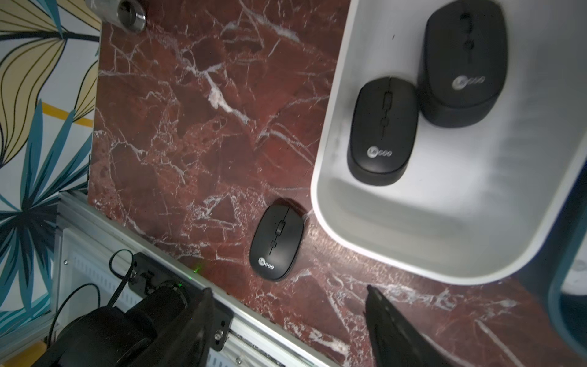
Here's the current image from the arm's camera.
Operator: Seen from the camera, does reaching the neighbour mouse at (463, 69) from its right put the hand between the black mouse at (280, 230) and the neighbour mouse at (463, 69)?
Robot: No.
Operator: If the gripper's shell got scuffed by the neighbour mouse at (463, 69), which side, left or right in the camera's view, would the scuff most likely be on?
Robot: Right.
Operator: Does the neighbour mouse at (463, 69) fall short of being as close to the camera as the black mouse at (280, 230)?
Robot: No.
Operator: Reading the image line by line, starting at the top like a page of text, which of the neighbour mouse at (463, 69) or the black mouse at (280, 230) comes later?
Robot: The black mouse.
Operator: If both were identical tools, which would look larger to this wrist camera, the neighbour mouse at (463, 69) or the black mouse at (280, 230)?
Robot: The neighbour mouse.
